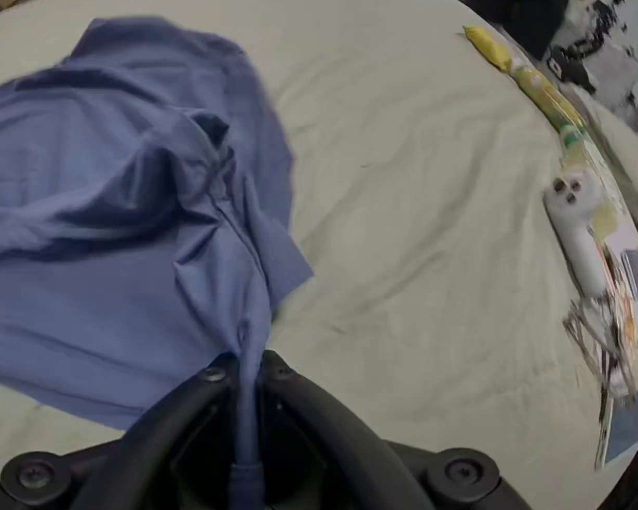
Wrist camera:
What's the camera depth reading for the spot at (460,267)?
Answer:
around 201 mm
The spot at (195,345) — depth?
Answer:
around 175 mm
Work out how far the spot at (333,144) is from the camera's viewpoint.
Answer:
around 224 mm
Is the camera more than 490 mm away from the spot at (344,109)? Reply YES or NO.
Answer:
NO
